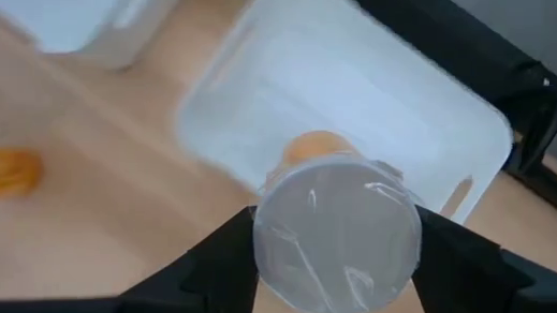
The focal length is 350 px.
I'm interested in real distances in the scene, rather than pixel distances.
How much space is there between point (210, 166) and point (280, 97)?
0.09m

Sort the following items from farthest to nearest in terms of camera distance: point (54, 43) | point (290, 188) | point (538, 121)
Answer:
point (538, 121), point (54, 43), point (290, 188)

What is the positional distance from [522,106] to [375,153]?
0.14 meters

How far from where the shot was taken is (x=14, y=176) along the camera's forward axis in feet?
0.91

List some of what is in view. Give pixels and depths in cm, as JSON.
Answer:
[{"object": "white cap", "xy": [335, 234], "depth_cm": 8.9}]

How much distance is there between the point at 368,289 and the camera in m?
0.09

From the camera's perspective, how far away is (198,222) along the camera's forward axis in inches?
11.84

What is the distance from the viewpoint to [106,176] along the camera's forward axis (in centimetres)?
30.2

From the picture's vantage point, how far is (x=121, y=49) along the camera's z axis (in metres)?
0.27

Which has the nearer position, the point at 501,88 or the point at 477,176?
the point at 477,176

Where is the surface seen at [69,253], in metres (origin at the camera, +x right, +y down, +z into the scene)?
(-0.178, 0.083, 0.302)

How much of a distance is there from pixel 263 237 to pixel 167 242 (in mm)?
235

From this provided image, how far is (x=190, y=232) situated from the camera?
0.30 m

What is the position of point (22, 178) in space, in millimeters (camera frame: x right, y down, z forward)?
(-202, 18, 282)

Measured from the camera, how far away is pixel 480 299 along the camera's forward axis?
0.07 metres

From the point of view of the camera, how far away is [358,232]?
89 mm

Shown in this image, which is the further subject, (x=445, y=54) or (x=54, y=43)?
(x=445, y=54)

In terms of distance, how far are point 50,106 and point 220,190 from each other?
0.16 metres
